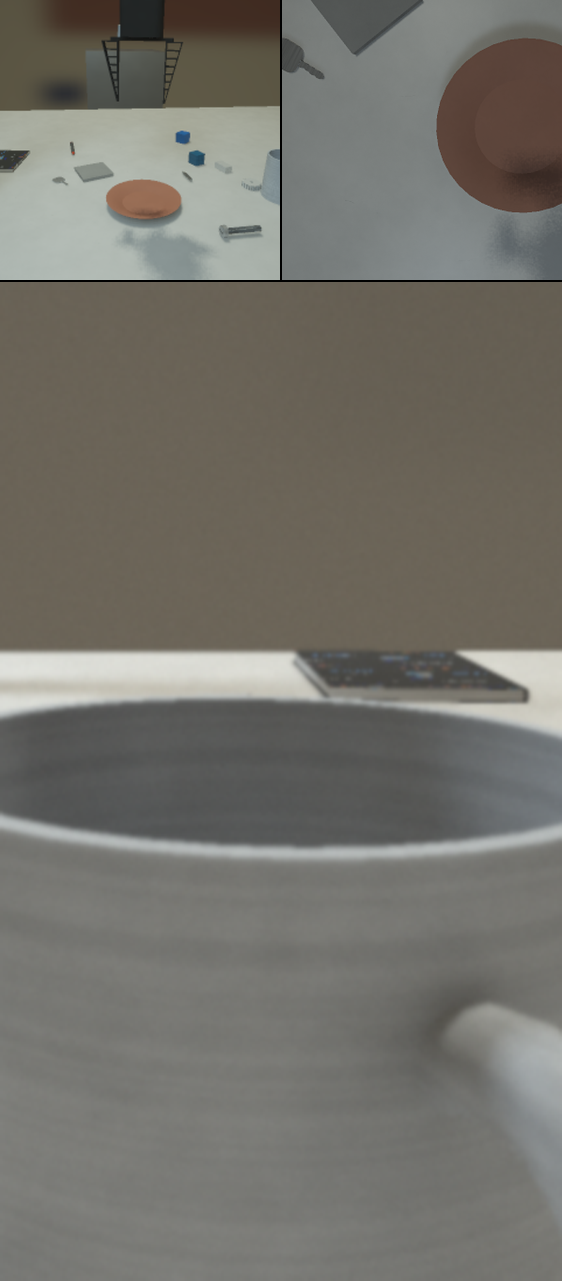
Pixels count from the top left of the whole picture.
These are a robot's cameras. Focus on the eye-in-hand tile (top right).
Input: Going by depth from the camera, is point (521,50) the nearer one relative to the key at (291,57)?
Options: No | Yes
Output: Yes
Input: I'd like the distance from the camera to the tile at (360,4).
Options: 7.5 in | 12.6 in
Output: 12.6 in
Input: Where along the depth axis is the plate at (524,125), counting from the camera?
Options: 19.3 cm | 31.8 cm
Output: 31.8 cm
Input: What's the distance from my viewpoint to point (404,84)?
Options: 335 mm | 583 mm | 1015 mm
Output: 335 mm
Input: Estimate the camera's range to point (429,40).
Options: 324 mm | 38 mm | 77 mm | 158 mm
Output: 324 mm
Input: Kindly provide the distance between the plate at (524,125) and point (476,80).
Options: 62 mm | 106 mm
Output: 62 mm
